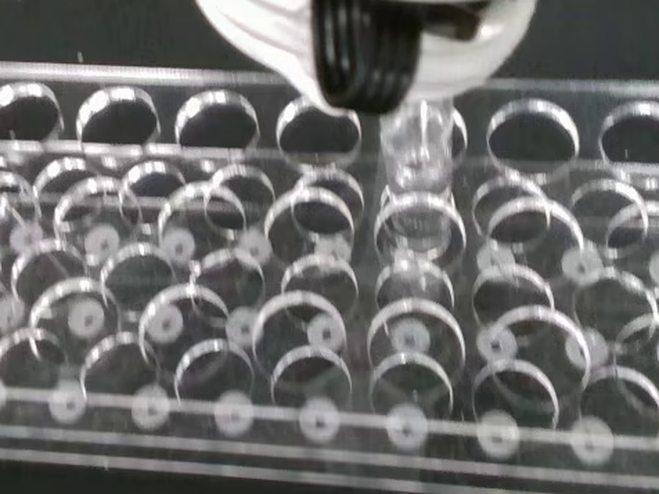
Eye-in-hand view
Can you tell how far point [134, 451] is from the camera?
It's 23.4cm away.

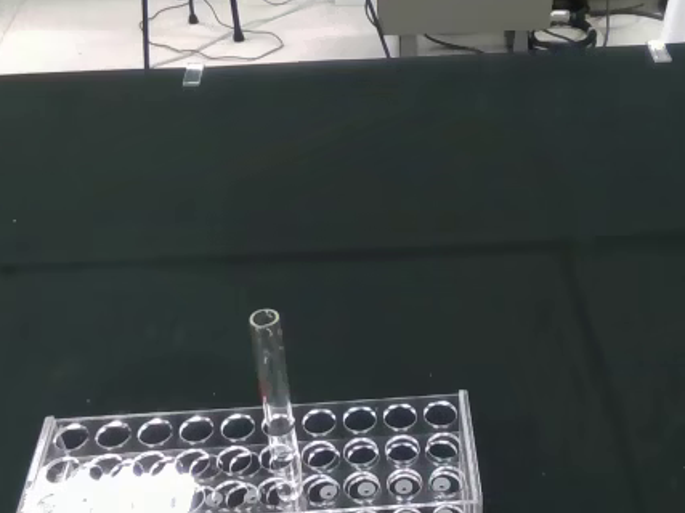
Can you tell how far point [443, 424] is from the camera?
It's 59.6cm away.

